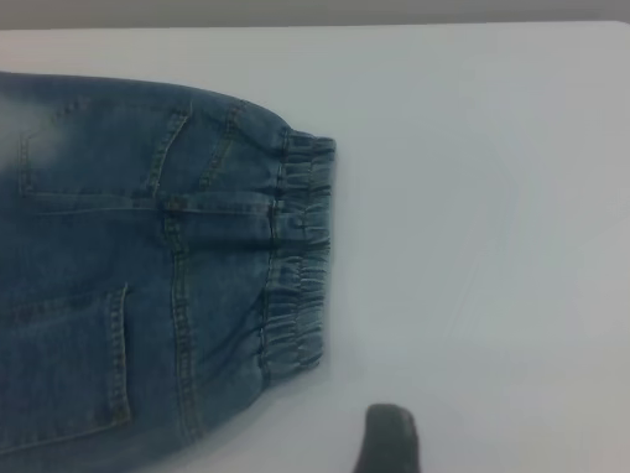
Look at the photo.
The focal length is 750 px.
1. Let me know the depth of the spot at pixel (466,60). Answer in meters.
It's 0.699 m away.
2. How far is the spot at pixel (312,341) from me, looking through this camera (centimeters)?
Roughly 50.7 cm.
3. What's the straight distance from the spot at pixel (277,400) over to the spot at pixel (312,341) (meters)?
0.047 m or so.
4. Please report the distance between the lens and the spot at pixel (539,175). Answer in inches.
Maybe 23.7 in.
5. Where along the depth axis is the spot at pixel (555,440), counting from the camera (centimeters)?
46.1 cm, roughly.
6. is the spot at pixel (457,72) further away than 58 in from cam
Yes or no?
no
